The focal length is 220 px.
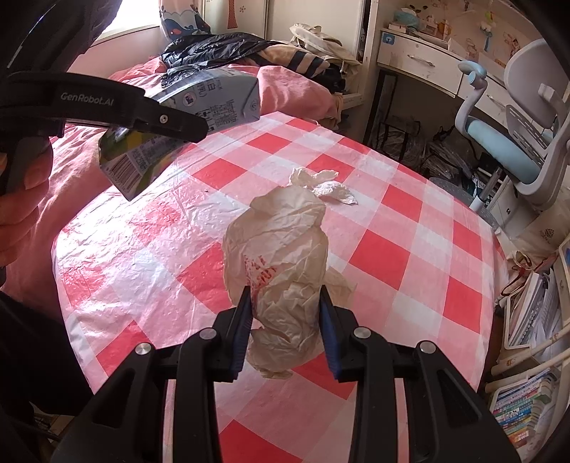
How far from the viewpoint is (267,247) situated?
0.108 meters

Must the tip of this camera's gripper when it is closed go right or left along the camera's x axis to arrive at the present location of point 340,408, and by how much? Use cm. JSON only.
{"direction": "right", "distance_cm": 3.8}

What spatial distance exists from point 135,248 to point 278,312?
0.177m

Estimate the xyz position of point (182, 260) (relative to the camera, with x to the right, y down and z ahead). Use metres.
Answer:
(-0.093, 0.019, 0.185)

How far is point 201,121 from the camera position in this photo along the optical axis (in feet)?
0.400

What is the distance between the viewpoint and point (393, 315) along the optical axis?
0.537 feet

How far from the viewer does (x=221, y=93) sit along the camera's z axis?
0.397 ft

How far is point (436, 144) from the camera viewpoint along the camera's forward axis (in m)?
1.002

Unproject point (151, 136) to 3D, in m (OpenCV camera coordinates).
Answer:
(-0.086, -0.066, 0.111)

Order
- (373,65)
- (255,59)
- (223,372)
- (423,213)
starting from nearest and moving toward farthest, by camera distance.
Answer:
(223,372)
(423,213)
(255,59)
(373,65)

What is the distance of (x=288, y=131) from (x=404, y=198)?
228mm

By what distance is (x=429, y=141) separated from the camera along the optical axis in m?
1.034

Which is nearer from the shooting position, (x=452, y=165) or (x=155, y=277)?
(x=155, y=277)

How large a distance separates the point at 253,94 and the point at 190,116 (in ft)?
0.164

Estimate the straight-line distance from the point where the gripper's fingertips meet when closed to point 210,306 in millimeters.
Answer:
70

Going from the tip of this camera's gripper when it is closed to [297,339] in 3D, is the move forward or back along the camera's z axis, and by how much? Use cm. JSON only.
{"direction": "back", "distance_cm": 3.7}

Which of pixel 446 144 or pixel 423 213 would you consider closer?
pixel 423 213

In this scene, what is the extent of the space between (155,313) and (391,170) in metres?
0.360

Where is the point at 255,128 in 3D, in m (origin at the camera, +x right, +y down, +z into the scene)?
(-0.054, -0.203, 0.362)

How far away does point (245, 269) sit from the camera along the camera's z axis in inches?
4.43

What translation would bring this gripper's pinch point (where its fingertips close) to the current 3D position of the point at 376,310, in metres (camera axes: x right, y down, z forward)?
(0.076, 0.024, 0.038)

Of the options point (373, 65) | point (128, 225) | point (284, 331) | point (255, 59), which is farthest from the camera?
point (373, 65)

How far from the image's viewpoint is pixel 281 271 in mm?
101

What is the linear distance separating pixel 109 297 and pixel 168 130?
15.6 cm

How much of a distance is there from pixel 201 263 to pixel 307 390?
0.445 ft

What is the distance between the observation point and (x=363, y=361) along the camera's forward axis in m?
0.064

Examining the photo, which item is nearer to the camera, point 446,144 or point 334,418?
point 334,418
